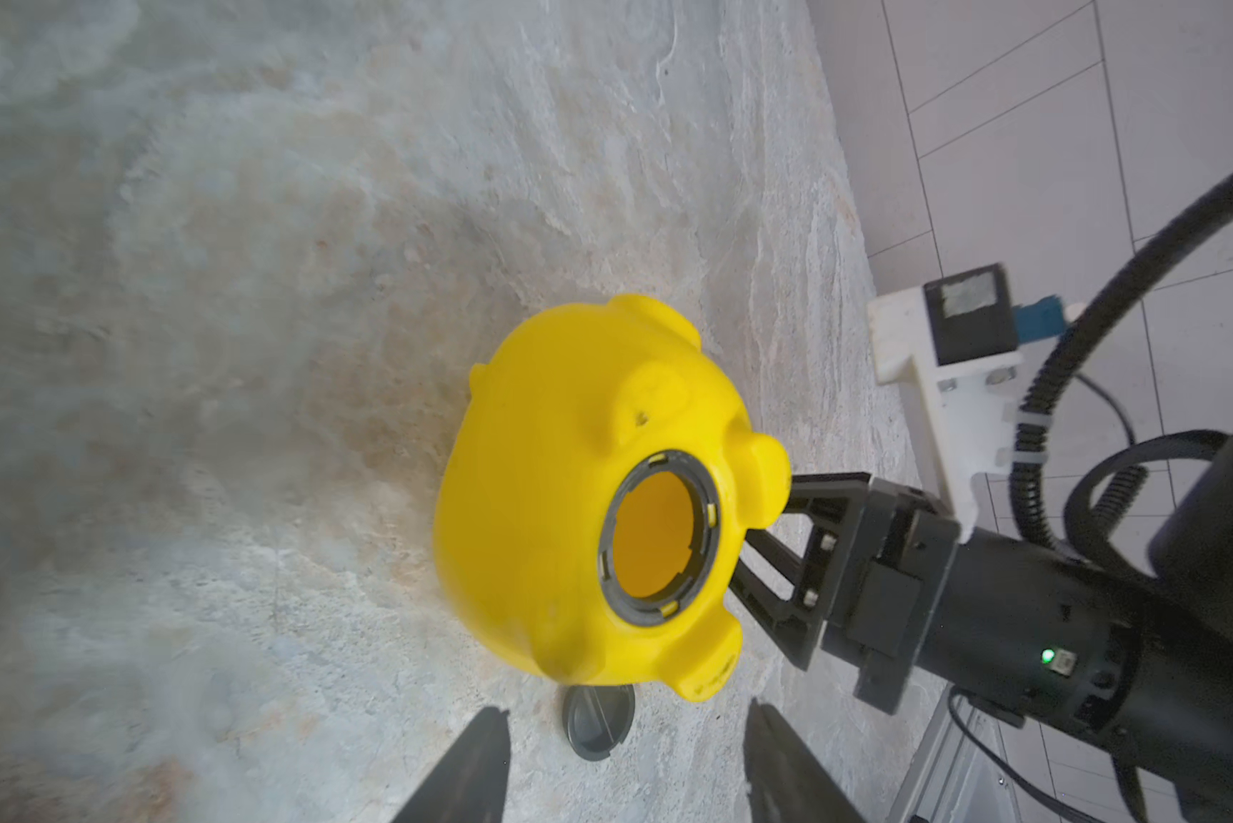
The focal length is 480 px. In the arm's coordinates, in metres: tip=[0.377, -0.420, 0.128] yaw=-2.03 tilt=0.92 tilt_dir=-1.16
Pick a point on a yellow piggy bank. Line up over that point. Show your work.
Yellow piggy bank: pixel (546, 504)
Going straight down, the gripper lands at: (548, 686)
Error right in the picture ~ -0.007 m
Error up in the picture ~ 0.041 m
Picture right, in the arm's axes = (cos(yaw), sin(yaw)) = (cos(-2.03), sin(-2.03)) = (-0.443, -0.896)
Picture up, in the arm's axes = (-sin(yaw), cos(yaw)) = (0.896, -0.443)
Move = error right * picture right + error up * picture up = -0.007 * (-0.443, -0.896) + 0.041 * (0.896, -0.443) = (0.040, -0.012) m
Target = tip + move = (0.377, -0.420) + (0.040, -0.012) = (0.417, -0.432) m
Distance to move = sqrt(0.040**2 + (-0.012)**2) = 0.042 m
Lined up to begin with (within 0.02 m)? 0.042 >= 0.02, so no
